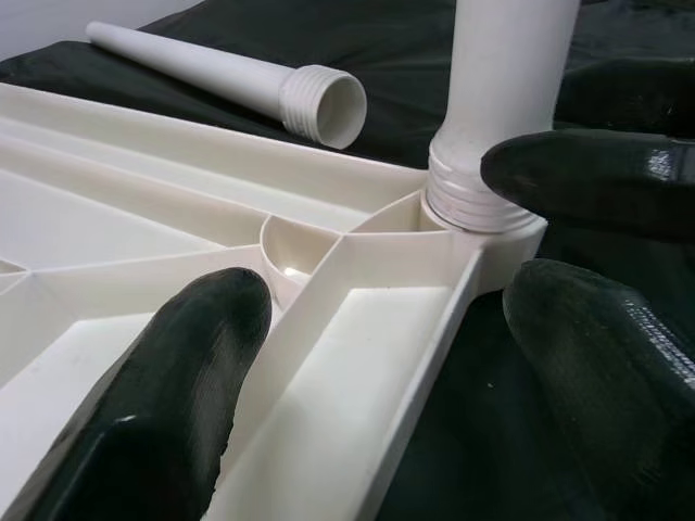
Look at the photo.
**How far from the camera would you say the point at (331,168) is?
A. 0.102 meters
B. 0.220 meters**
B

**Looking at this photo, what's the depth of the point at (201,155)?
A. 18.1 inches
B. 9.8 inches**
B

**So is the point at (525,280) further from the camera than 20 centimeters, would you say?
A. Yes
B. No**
B

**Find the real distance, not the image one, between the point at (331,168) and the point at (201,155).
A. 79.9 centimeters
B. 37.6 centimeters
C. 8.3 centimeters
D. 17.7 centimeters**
C

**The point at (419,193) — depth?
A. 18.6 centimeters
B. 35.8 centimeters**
A

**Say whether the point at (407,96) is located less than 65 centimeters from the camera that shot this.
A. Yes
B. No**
A

